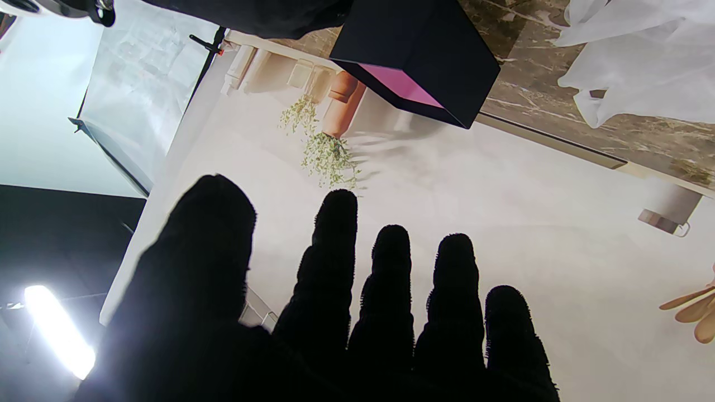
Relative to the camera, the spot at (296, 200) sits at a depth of eighty-one centimetres.
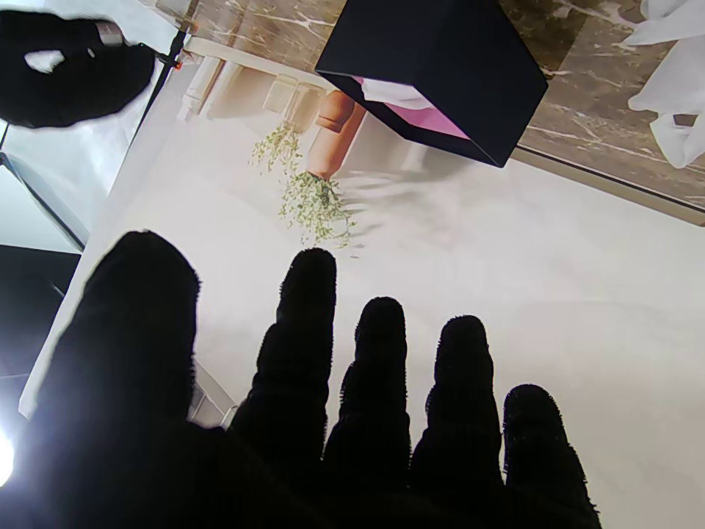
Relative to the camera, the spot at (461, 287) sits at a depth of sixty-one centimetres.
